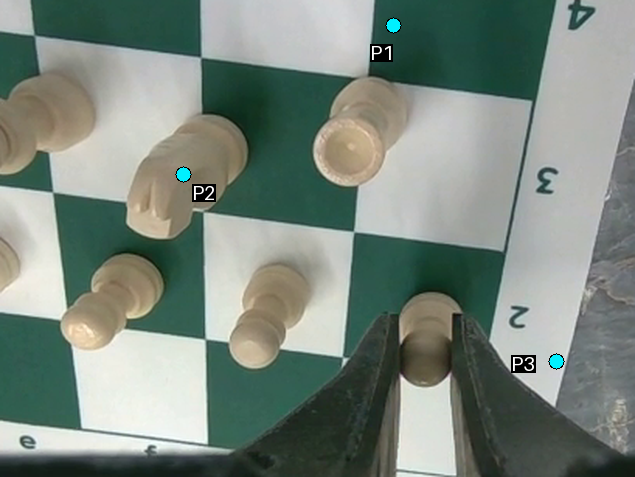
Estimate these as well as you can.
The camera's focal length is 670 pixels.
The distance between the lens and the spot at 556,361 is 16.8 cm.
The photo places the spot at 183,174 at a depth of 13.3 cm.
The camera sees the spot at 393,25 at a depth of 14.2 cm.
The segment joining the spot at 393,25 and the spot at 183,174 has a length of 5.3 cm.
